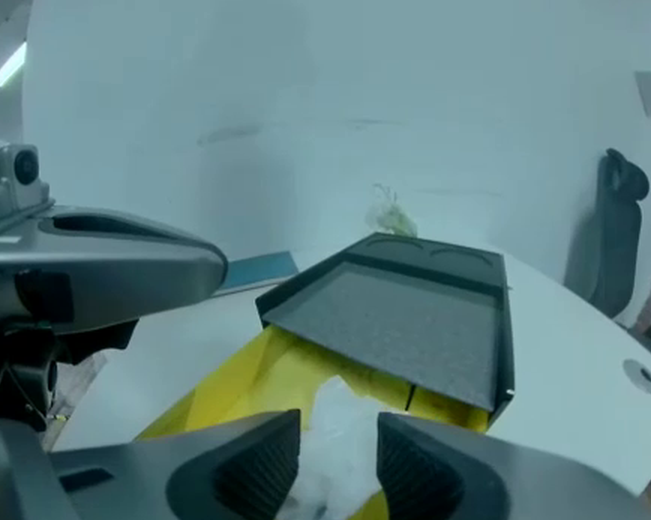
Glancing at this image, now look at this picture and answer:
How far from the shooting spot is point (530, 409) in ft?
0.479

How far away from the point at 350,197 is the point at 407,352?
0.437 metres

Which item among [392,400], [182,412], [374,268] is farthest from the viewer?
[374,268]

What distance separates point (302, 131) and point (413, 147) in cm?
25.5

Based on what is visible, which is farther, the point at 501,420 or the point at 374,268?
the point at 374,268

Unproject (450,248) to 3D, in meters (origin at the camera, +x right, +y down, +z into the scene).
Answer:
(0.183, -0.022, 0.309)

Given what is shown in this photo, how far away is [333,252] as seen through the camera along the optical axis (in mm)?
546

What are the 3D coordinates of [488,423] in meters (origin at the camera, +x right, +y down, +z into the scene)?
(0.111, 0.108, 0.107)

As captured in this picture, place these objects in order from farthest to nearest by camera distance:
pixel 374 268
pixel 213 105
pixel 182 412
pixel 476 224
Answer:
pixel 476 224 > pixel 213 105 > pixel 374 268 > pixel 182 412

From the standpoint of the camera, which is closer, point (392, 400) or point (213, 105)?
point (392, 400)

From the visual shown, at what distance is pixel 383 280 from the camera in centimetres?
26.1

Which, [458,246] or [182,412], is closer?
[182,412]

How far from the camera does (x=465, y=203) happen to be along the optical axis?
1.818ft

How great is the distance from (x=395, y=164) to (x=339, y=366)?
47.9cm

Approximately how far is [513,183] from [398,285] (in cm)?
59.9

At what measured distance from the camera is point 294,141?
0.487 metres

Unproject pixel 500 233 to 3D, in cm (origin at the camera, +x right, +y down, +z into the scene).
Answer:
(52.7, -10.1, 58.9)

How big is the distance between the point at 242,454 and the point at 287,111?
0.564 metres

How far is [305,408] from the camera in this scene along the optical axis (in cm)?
16.9

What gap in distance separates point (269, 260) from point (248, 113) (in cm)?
32.9

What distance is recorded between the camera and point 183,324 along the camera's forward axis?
32.9 cm

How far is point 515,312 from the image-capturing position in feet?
0.960

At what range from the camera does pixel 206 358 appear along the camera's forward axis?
0.261 meters
